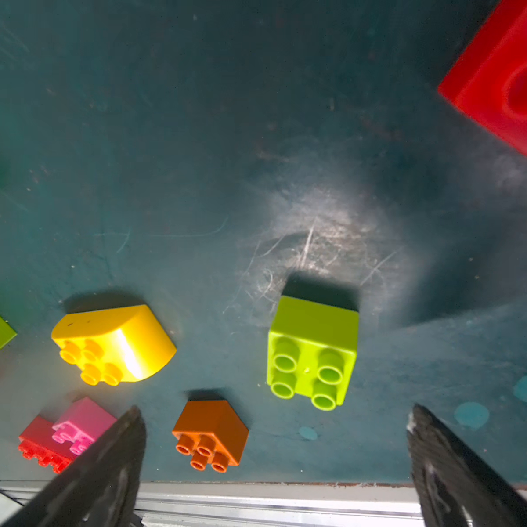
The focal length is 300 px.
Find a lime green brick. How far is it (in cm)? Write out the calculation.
Location: (313, 333)
Edge pixels: (301, 395), (321, 304)
Size in the image = sqrt((321 - 301)^2 + (395 - 304)^2) = 93 px
Physical size: about 3.5 cm
Depth = focal length * physical size / size in the image = 300 * 3.5 / 93 = 11.3 cm
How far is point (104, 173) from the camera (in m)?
0.110
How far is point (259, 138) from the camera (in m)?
0.088
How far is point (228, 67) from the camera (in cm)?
8.0
